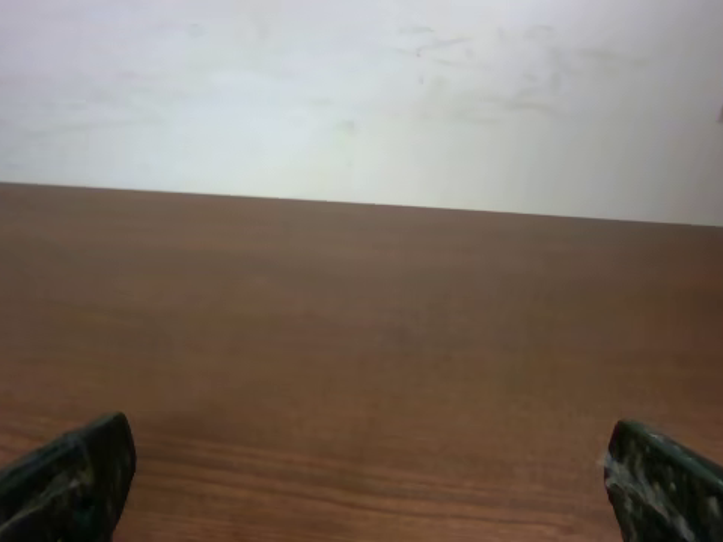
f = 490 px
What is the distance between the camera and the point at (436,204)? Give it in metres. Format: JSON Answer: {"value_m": 0.618}
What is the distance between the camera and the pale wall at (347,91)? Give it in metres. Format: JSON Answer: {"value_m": 0.562}
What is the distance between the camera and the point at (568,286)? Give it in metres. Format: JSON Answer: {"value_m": 0.466}
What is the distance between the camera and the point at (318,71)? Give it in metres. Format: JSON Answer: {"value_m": 0.555}
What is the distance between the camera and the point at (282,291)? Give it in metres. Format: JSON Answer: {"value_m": 0.453}
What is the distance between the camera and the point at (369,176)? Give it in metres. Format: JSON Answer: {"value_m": 0.610}
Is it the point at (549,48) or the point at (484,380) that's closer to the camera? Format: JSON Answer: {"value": "point at (484,380)"}
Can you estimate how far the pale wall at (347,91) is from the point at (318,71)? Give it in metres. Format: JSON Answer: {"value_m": 0.038}
